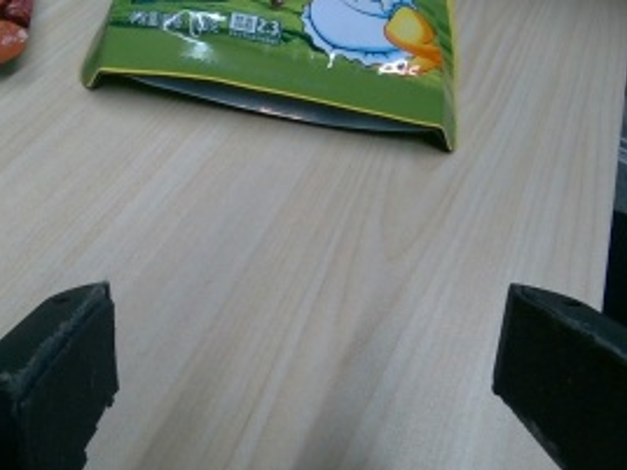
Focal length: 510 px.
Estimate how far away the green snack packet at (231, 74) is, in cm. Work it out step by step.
True size ≈ 14.0 cm
Opposite edges: (83, 74), (455, 74)
Size in pixels = 455 - 83 = 372 px
Distance = focal length * true size / size in pixels = 510 * 14.0 / 372 = 19.2 cm
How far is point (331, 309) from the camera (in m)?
0.147
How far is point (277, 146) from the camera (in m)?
0.177
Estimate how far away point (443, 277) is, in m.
0.158
